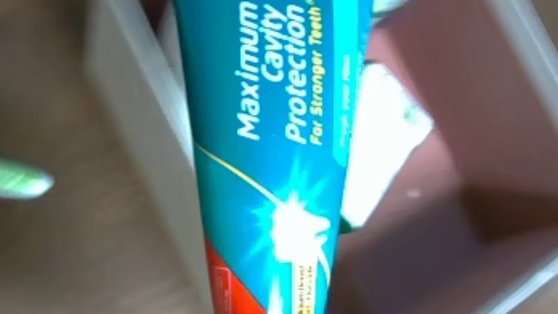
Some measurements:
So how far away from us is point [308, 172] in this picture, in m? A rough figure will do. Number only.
0.07

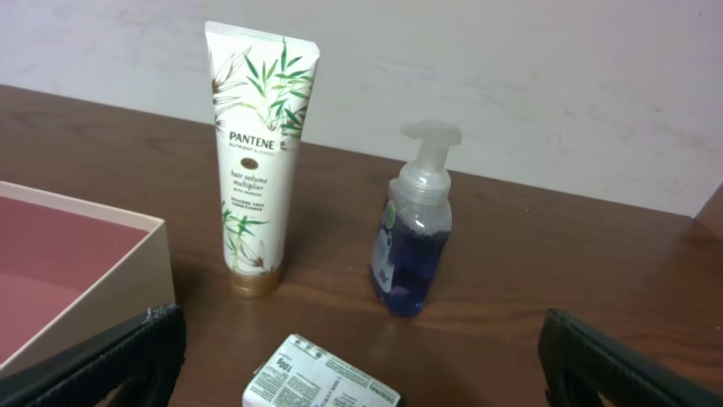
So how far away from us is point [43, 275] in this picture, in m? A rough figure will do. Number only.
0.29

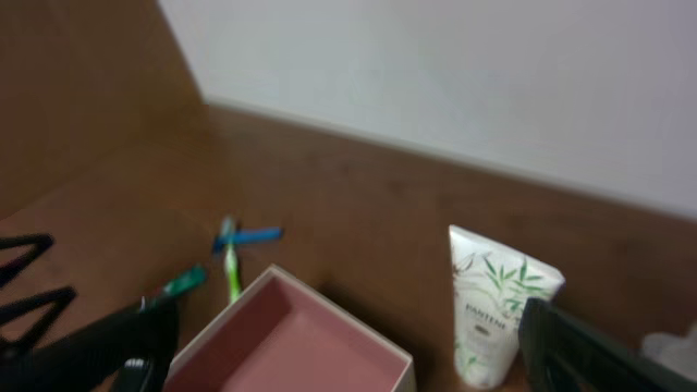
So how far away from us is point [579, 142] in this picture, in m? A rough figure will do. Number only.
0.48

